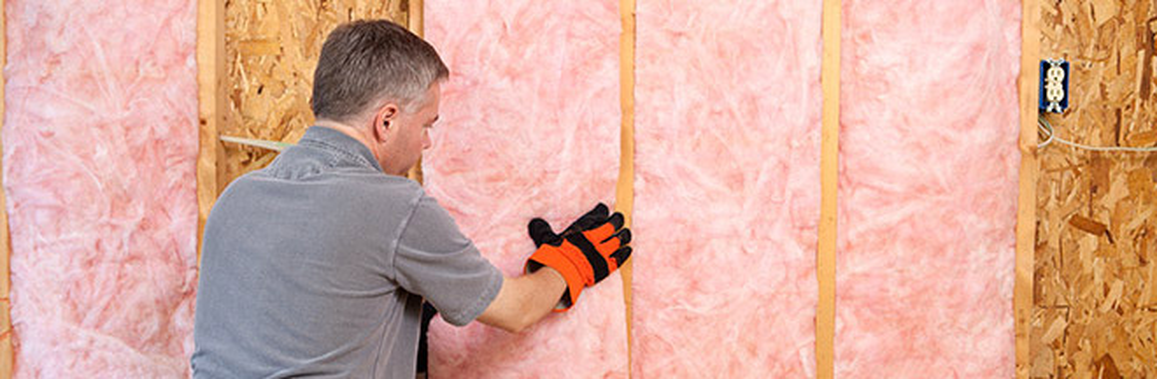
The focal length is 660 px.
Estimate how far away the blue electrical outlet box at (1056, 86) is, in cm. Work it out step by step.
Edges: (1055, 59), (1053, 113)
Actual size ≈ 17.0 cm
Size in the image = √((1055 - 1053)² + (113 - 59)²) = 54 px
Depth = focal length × actual size / size in the image = 660 × 17.0 / 54 = 207.8 cm
